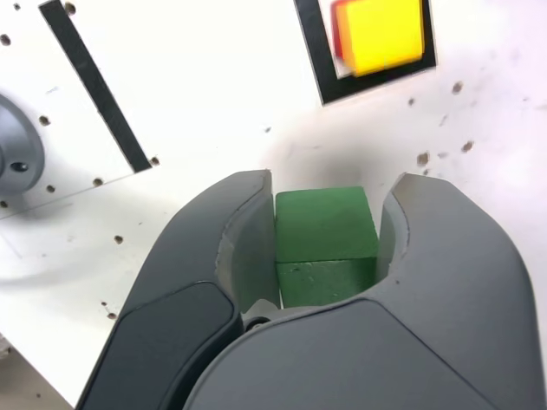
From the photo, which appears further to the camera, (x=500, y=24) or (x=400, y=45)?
(x=500, y=24)

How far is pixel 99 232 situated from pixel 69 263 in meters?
0.062

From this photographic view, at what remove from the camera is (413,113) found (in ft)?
0.974

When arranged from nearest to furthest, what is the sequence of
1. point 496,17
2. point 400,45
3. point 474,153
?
point 400,45 < point 496,17 < point 474,153

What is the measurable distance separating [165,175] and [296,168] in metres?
0.127

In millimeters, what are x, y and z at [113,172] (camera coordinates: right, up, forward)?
(-155, 31, 327)

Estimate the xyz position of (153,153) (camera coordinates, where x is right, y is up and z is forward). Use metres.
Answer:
(-0.114, 0.048, 0.317)

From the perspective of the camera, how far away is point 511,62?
0.909 feet

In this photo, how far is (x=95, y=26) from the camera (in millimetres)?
269

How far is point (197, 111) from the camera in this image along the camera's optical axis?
29.9 centimetres

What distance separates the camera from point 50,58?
0.919 feet

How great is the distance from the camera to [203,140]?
311 mm

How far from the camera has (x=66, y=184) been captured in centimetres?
33.3

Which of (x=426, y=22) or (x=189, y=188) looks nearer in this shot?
(x=426, y=22)

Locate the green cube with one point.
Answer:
(327, 224)

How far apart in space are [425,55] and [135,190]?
0.946ft

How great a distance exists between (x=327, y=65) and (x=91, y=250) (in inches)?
12.18

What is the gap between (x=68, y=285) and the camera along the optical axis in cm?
39.3
